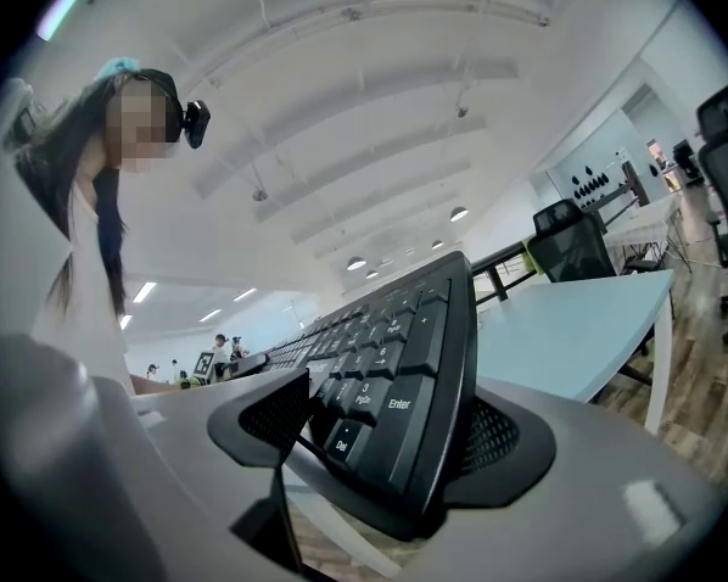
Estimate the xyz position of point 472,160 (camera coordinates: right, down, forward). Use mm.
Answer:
(2840, -3433, 3700)

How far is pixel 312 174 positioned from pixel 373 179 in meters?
1.398

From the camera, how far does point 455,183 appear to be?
448.6cm

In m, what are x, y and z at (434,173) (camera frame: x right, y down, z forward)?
(1.781, -3.020, 4.009)

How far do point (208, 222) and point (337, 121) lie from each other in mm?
2601

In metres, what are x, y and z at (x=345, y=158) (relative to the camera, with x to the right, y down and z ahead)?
(-0.379, -2.470, 2.974)

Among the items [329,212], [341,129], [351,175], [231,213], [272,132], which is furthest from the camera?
[329,212]

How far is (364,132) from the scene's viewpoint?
2.492m

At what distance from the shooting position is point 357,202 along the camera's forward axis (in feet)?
13.998

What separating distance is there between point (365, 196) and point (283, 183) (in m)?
2.023

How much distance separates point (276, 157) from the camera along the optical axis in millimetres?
2245

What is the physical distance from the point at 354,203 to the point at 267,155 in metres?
2.477

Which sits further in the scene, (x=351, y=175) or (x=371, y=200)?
(x=371, y=200)

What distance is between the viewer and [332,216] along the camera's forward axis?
4.373 metres

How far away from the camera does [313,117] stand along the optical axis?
183.9 centimetres

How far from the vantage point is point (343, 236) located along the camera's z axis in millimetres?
5283

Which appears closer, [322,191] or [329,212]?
[322,191]

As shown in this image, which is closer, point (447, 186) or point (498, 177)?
point (498, 177)

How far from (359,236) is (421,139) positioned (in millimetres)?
3237

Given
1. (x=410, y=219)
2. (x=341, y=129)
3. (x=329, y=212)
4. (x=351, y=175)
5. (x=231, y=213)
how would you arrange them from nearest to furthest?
(x=341, y=129) < (x=231, y=213) < (x=351, y=175) < (x=329, y=212) < (x=410, y=219)

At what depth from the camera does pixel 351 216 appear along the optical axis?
4625mm

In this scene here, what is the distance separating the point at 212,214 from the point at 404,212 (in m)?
4.820

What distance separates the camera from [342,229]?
496.2 centimetres
